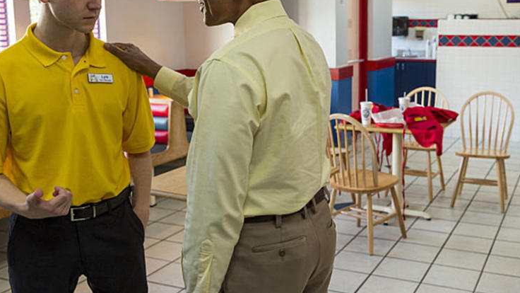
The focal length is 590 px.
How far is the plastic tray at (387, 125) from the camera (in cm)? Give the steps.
Opposite edges: (374, 124), (404, 126)
Physical span ≈ 21.6 cm
Apparent span = √((404 - 374)² + (126 - 124)²) = 30 px
Distance from the camera = focal length · physical span / apparent span = 590 · 21.6 / 30 = 424.8 cm
